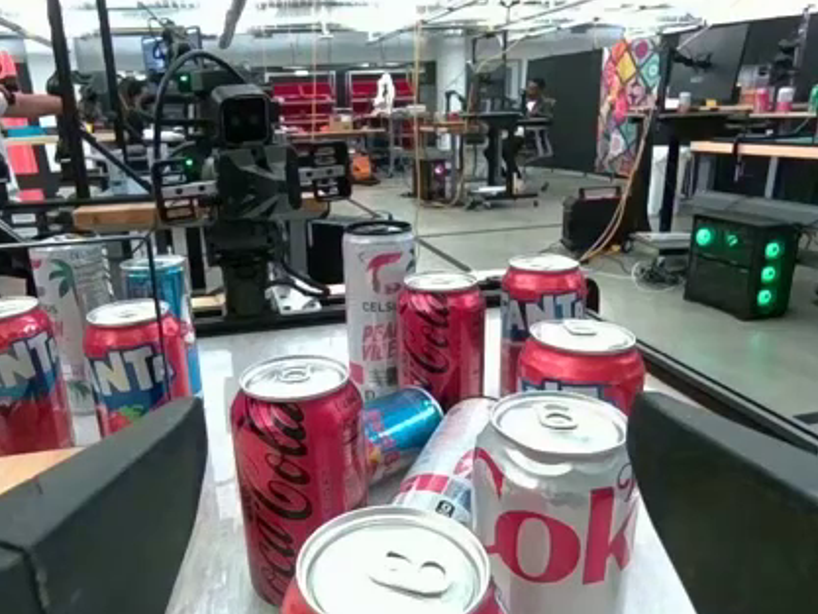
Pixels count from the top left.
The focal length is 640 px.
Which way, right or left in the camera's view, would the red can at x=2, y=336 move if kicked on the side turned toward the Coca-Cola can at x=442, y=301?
left

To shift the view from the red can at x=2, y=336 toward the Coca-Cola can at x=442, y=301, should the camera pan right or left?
right

